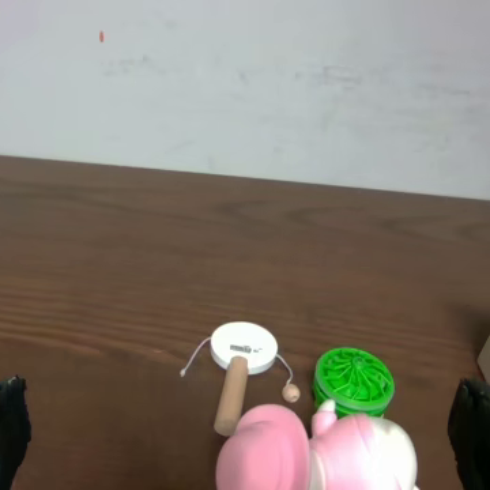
[request] What sign is the pink toy at (355, 456)'s horizontal offset from centre if rightward counts as positive, positive or negative?
[reply] positive
[request] Would panning the wrist camera slightly left bring the green round ridged toy at (353, 376) nearer the image centre?
[reply] no
[request] Is the left half of the image free of the green round ridged toy at (353, 376)?
[reply] yes
